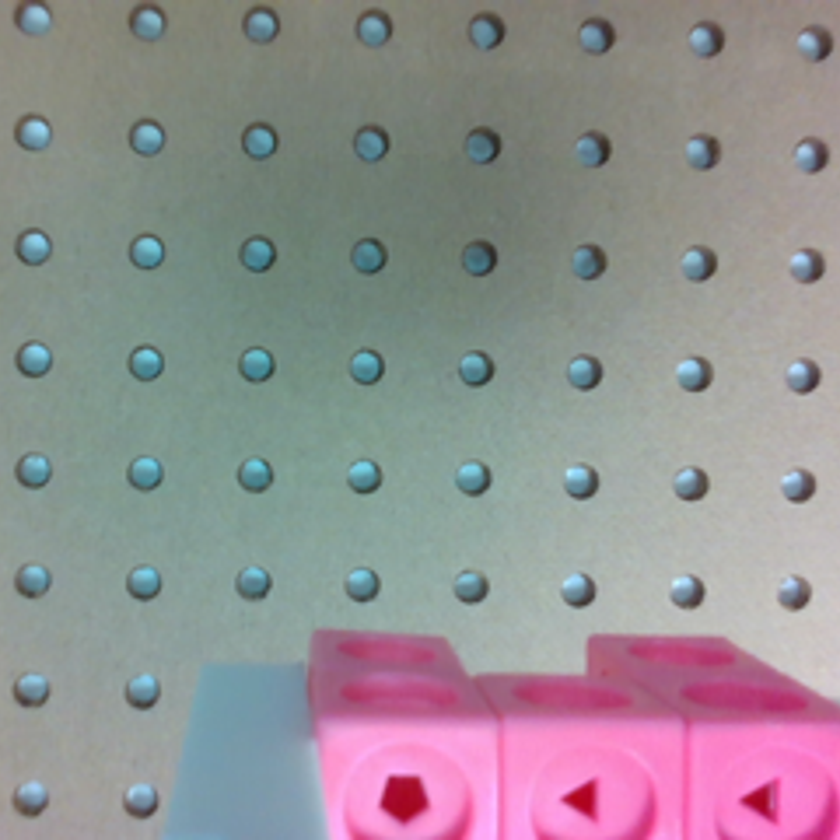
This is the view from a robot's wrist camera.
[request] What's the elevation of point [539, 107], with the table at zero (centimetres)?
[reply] Roughly 0.0 centimetres.
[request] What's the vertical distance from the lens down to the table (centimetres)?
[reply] Roughly 24.7 centimetres.
